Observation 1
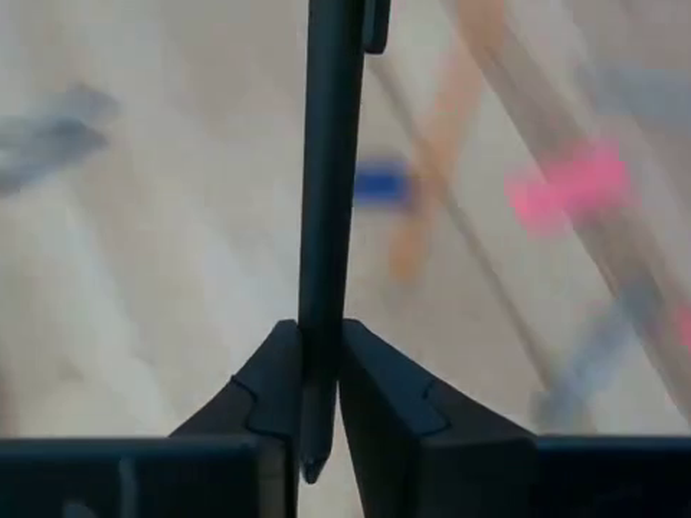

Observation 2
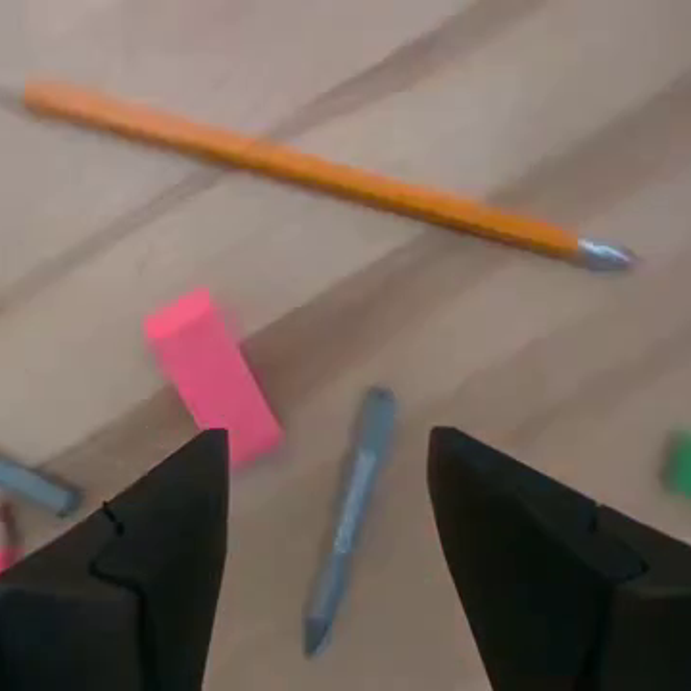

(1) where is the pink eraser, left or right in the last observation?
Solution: Left.
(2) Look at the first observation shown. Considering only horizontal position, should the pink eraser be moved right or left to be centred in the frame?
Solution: Left.
